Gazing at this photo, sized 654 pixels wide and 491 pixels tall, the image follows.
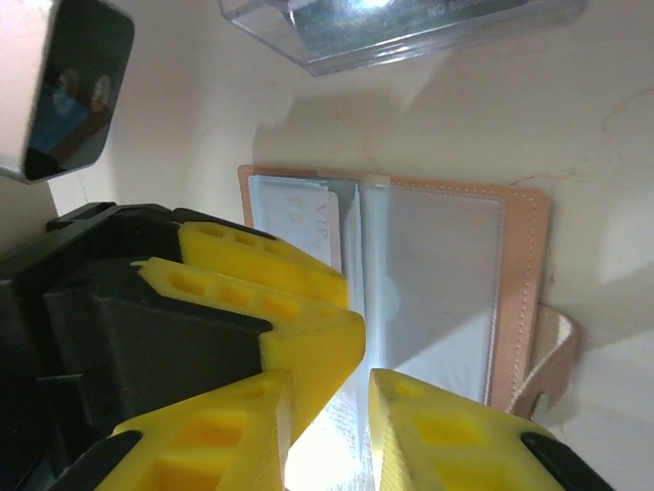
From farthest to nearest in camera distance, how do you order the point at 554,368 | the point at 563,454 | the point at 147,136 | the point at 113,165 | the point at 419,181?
1. the point at 113,165
2. the point at 147,136
3. the point at 419,181
4. the point at 554,368
5. the point at 563,454

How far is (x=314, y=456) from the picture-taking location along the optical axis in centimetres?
26.0

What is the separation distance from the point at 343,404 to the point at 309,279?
0.114m

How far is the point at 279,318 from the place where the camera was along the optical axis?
10.2 centimetres

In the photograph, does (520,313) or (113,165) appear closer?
(520,313)

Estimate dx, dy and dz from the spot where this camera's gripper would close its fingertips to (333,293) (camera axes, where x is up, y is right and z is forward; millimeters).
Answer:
(17, 2, 49)

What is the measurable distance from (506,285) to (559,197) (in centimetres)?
3.2

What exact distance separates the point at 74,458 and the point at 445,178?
14.2cm

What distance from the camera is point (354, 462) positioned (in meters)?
0.232

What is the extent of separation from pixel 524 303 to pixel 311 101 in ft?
0.402

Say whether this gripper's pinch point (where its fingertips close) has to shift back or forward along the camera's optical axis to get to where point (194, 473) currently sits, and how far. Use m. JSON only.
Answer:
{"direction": "back", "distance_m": 0.035}

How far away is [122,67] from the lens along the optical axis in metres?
0.119

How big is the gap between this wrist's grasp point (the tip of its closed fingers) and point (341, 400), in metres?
0.140

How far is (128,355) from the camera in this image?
0.087 metres

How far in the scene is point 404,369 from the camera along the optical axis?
0.562ft

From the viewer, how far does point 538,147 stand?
12.5cm

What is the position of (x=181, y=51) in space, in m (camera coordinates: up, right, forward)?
(0.118, -0.088, 0.244)

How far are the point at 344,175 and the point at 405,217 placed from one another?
39mm

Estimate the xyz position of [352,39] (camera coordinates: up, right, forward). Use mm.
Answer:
(83, 11, 160)

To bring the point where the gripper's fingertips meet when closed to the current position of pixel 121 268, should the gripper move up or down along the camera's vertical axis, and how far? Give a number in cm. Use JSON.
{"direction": "up", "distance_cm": 2.8}

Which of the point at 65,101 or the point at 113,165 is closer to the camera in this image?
the point at 65,101

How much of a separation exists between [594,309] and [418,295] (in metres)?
0.058

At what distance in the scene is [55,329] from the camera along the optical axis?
8.9cm

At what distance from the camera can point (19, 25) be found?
8.0 cm

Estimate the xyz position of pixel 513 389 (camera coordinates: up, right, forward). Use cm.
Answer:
(-5.0, 6.6, 13.9)

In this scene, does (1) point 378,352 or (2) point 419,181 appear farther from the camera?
(1) point 378,352

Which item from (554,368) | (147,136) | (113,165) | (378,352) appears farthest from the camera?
(113,165)
